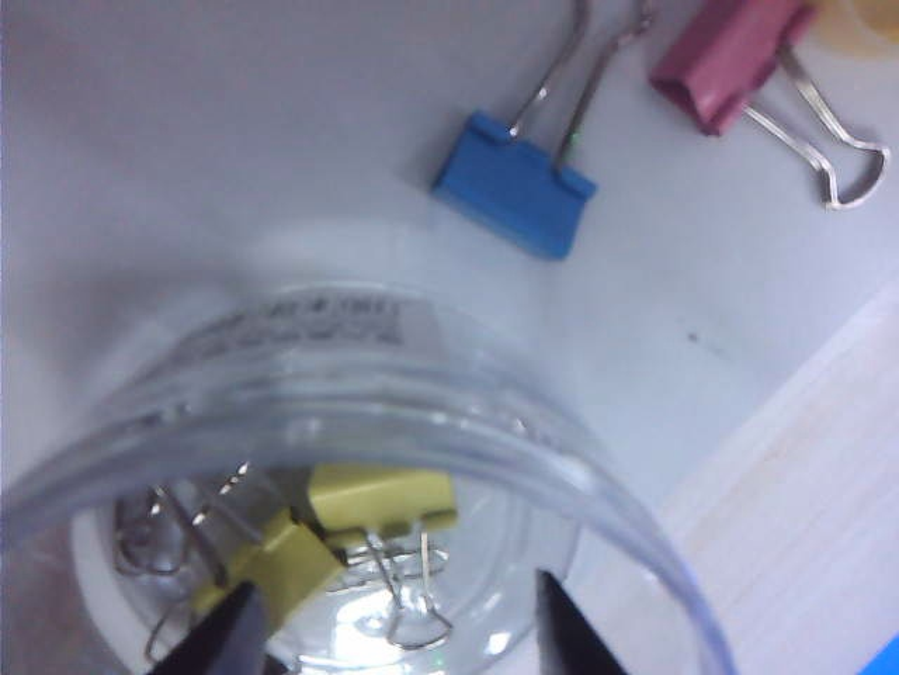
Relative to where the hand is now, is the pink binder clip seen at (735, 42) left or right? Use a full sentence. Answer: Horizontally, the pink binder clip seen at (735, 42) is offset from the gripper to the right.
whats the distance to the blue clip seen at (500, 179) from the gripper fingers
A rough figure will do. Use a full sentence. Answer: The blue clip seen at (500, 179) is located 7 cm from the end effector's fingertips.
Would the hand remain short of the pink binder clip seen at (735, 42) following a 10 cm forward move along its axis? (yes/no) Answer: No.
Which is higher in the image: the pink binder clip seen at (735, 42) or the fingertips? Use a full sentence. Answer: The pink binder clip seen at (735, 42) is higher in the image.
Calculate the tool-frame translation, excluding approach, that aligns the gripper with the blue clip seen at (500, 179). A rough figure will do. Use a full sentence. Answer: The in-plane displacement from the gripper axis to the blue clip seen at (500, 179) amounts to 2 cm right and 5 cm up.
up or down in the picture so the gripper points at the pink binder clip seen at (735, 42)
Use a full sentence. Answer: In the camera picture, the jaws need to travel toward the pink binder clip seen at (735, 42) by going up.
